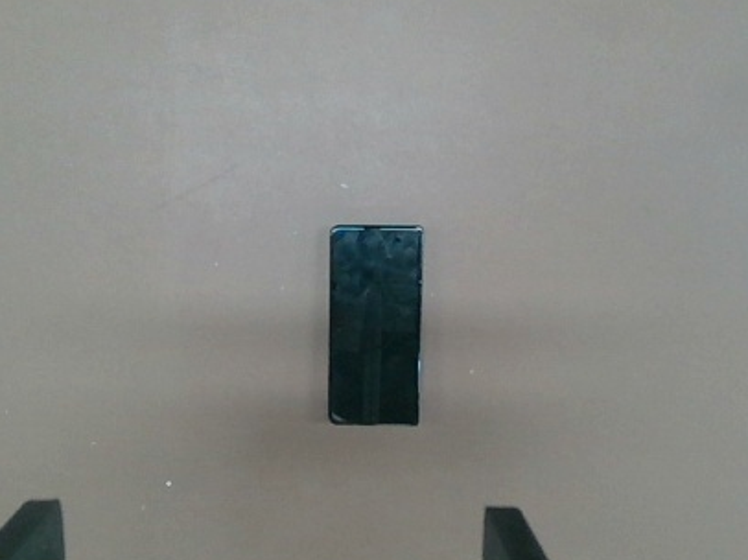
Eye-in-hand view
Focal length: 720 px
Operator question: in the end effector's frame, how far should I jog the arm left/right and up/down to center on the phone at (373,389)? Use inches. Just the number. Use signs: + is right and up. 2.0, -3.3
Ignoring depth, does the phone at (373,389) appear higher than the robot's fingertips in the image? yes
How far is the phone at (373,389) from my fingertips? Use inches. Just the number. 15.6
